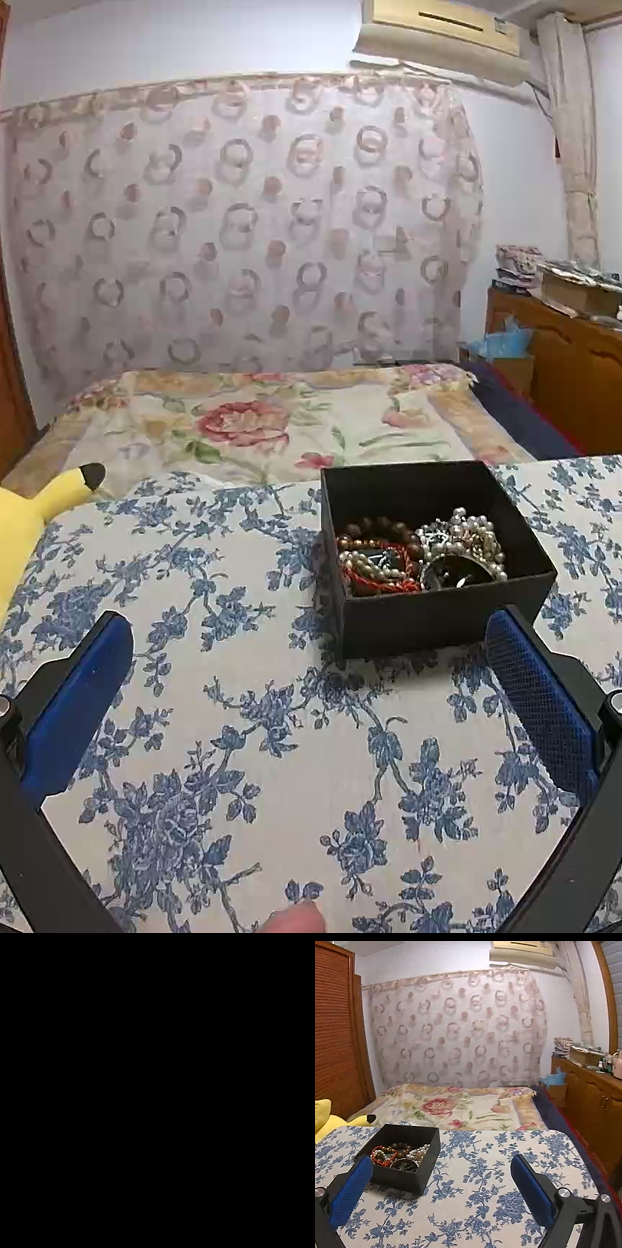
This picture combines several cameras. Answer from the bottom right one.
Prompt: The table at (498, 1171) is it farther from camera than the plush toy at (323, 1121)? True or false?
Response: False.

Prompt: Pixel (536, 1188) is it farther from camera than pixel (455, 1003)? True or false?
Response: False.

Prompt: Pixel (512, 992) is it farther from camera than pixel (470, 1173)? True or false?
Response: True.

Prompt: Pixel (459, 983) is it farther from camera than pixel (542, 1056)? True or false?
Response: False.

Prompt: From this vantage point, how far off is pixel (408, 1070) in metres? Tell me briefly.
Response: The range from the camera to pixel (408, 1070) is 2.22 m.

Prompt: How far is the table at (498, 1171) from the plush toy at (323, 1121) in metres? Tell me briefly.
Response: Going straight from the table at (498, 1171) to the plush toy at (323, 1121) covers 0.74 m.

